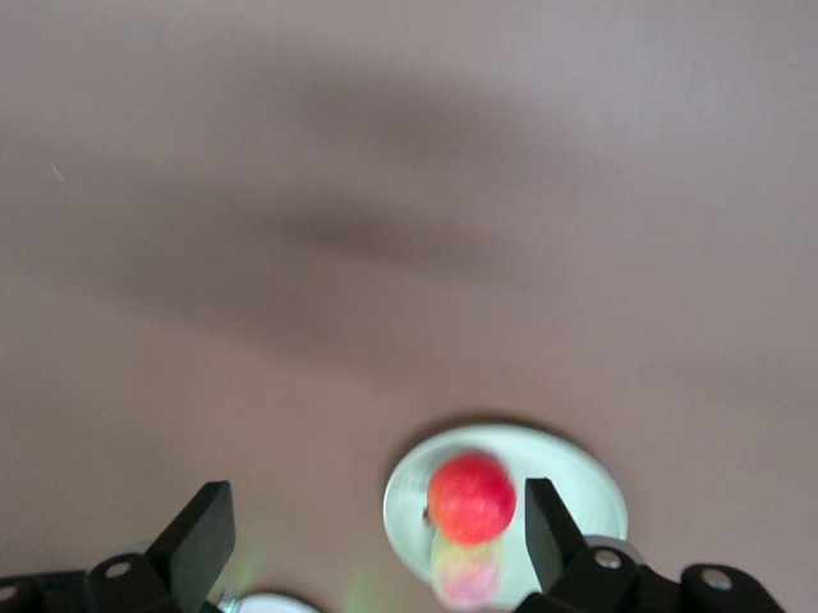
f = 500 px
Is the round red pomegranate still farther away than 500 millimetres along the line the tool tip is pointing?
[a] No
[b] Yes
a
How big is the sideways gap from the hand to the round red pomegranate, and which way?
[a] 66 millimetres to the left
[b] 66 millimetres to the right
b
In this wrist-cam shot, should you move up or down to point straight at the round red pomegranate?
[a] up
[b] down
b
